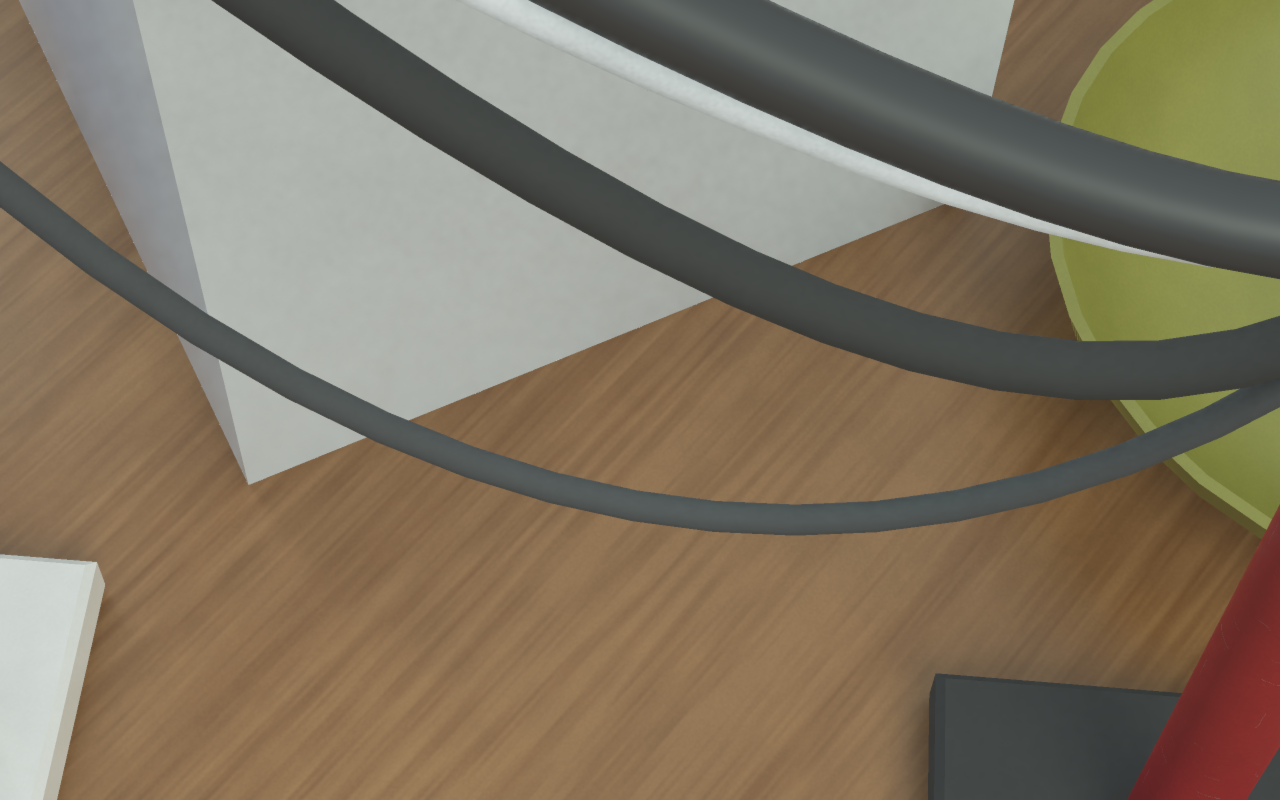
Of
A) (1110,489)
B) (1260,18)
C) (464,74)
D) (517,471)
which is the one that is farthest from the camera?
(1260,18)

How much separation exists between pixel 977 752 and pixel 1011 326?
0.408 feet

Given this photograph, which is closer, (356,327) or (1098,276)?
(356,327)

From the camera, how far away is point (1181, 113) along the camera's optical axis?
1.963 feet

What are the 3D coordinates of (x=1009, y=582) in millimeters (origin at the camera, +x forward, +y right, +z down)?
(548, 87, 43)

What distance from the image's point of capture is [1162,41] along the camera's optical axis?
0.590 meters

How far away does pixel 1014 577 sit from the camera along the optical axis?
1.802ft

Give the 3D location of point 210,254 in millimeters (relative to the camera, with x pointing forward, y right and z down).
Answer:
(480, -88, -30)

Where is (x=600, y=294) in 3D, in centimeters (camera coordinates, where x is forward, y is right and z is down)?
(56.3, -1.0, -2.5)

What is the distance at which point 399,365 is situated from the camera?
0.547 meters

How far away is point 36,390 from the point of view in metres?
0.570

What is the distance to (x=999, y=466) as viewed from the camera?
0.565 m

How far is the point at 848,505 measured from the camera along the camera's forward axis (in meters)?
0.393

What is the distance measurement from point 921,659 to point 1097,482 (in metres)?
0.171

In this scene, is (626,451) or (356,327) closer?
(356,327)

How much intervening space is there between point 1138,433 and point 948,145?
0.790 feet

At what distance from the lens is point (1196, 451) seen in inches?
21.62

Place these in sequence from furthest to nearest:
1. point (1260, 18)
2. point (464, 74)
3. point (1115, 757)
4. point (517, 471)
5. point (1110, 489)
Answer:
point (1260, 18) > point (1110, 489) > point (1115, 757) > point (464, 74) > point (517, 471)

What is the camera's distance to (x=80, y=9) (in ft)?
1.637

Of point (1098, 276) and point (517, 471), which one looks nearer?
point (517, 471)

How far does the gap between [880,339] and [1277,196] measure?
0.061m

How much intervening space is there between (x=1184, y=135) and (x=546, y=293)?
0.174 m

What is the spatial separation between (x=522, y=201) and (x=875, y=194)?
11.0 centimetres
